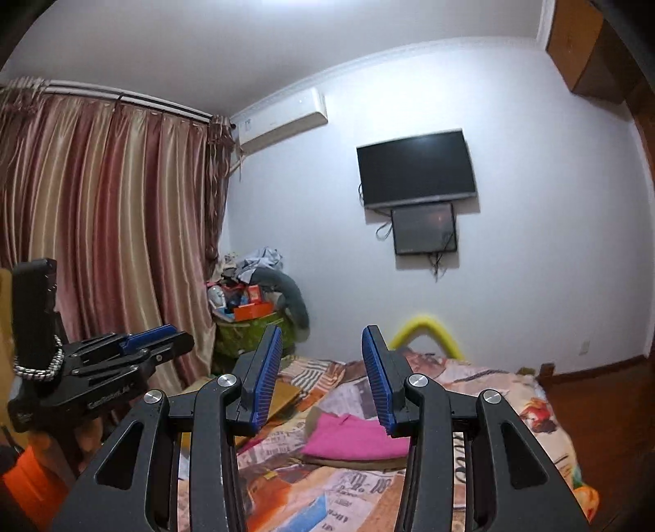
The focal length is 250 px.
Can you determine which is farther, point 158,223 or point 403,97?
point 158,223

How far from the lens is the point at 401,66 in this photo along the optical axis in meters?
1.368

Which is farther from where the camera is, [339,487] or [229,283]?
[229,283]

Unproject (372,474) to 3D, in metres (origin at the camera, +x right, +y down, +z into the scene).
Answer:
(0.115, 0.445, 0.413)

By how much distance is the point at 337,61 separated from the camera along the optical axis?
4.921 ft

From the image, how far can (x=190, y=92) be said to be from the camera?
5.115 feet

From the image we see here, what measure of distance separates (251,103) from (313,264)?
167.7 centimetres

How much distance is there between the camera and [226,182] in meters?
2.228

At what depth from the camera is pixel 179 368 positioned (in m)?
1.543

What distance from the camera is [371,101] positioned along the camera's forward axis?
153.3cm

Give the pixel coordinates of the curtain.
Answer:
(102, 245)

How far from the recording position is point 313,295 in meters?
1.931

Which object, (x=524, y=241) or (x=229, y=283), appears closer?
(x=524, y=241)

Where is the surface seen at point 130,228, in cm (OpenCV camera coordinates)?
(-133.3, -30.4, 139.2)

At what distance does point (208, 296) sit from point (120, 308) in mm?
767

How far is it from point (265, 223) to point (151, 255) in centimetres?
98.6

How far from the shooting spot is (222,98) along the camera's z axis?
1.784m

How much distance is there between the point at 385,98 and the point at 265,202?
131.3 centimetres
